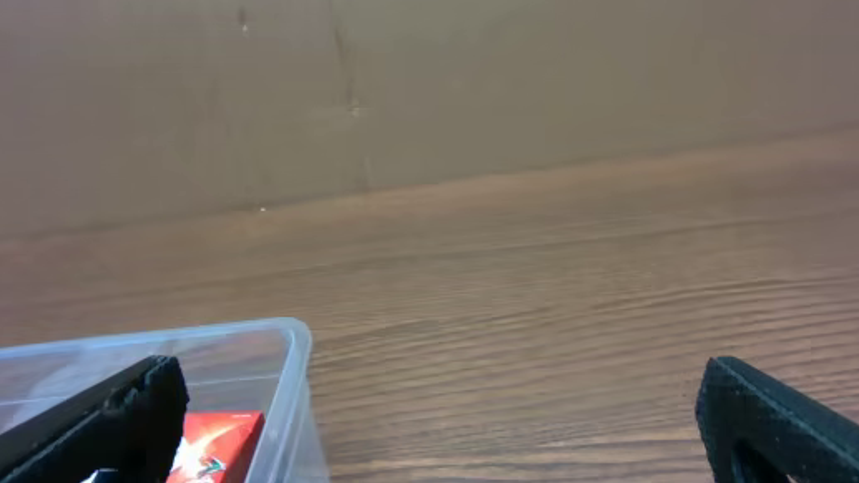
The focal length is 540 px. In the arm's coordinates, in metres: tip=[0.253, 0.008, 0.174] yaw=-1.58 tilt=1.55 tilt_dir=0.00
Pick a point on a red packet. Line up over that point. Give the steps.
Red packet: at (218, 440)
Going straight down, the gripper lands: below the picture
Offset right in the picture ≈ -0.118 m
Offset up in the picture ≈ 0.098 m
Picture right, in the arm's axes = (cos(yaw), sin(yaw)) = (cos(-1.58), sin(-1.58)) = (-0.009, -1.000)
Picture up, in the arm's axes = (-sin(yaw), cos(yaw)) = (1.000, -0.009)
Move = offset right × picture right + offset up × picture up = -0.118 × (-0.009, -1.000) + 0.098 × (1.000, -0.009) = (0.099, 0.117) m
Goal = tip + move = (0.253, 0.008) + (0.099, 0.117) = (0.352, 0.125) m
Length of the move = √(0.099² + 0.117²) = 0.153 m
Already lined up (within 0.02 m)? 0.153 ≥ 0.02, so no
